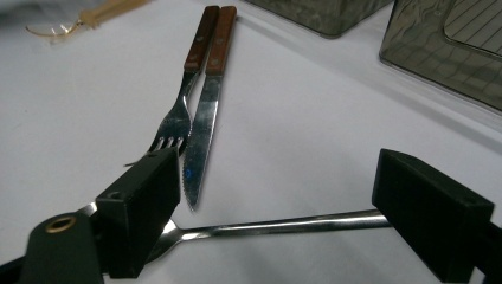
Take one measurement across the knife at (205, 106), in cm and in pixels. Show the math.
Actual span ≈ 1.5 cm
Endpoints: (197, 104), (217, 109)
Apparent span = √((217 − 197)² + (109 − 104)²) = 21 px
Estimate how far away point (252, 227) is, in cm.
12.7
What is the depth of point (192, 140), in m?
0.16
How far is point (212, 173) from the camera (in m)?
0.15
